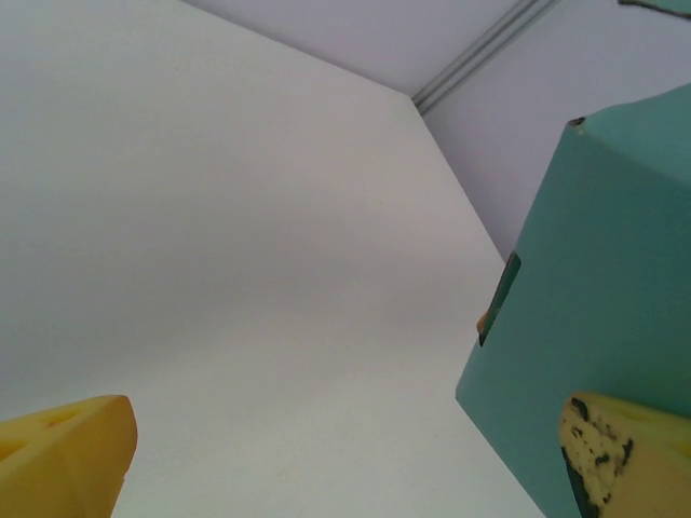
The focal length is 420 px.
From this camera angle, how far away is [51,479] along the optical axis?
69mm

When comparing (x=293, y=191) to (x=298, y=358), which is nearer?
(x=298, y=358)

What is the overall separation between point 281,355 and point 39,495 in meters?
0.24

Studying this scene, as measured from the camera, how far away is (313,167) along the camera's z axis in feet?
1.49

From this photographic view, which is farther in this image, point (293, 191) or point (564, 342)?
point (293, 191)

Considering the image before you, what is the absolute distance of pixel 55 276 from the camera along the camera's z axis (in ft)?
0.74

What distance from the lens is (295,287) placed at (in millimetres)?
347

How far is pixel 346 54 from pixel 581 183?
24.27 inches

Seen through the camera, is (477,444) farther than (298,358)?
Yes

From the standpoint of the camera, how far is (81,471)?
0.08 m

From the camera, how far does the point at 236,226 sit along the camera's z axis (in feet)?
1.10

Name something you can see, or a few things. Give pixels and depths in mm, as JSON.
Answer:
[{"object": "table", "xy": [216, 217], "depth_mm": 325}, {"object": "paper box", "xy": [604, 270], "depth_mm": 87}]

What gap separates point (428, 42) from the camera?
2.251 ft

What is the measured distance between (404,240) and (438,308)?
0.09 metres

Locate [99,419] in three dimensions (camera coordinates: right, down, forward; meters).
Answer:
(-0.047, 0.031, 0.082)

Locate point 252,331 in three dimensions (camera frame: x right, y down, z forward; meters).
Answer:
(-0.063, 0.051, 0.296)

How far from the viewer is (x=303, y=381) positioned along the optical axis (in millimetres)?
306

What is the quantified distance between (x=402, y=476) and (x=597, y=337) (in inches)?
11.05
